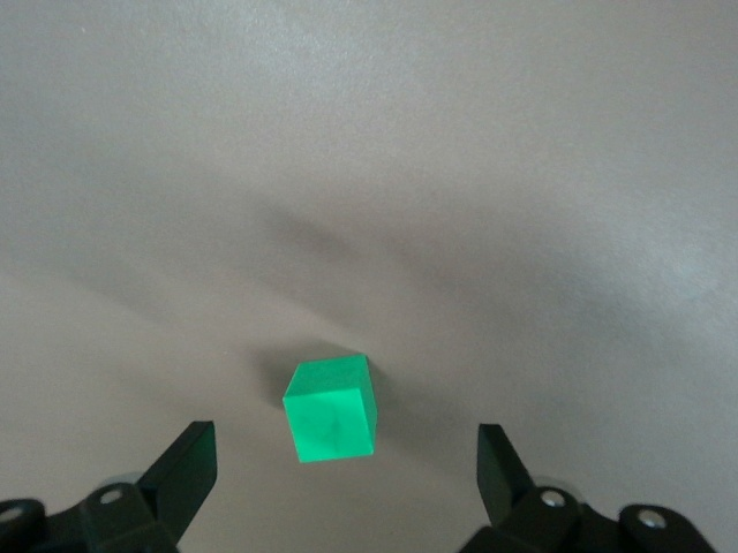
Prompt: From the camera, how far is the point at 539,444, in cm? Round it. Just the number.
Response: 23

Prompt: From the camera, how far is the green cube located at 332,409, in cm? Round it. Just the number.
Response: 19

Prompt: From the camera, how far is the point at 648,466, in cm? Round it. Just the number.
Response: 22

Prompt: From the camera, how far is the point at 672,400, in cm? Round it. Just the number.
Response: 21

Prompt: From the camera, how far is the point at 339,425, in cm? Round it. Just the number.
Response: 19

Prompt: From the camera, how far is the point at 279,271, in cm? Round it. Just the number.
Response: 21

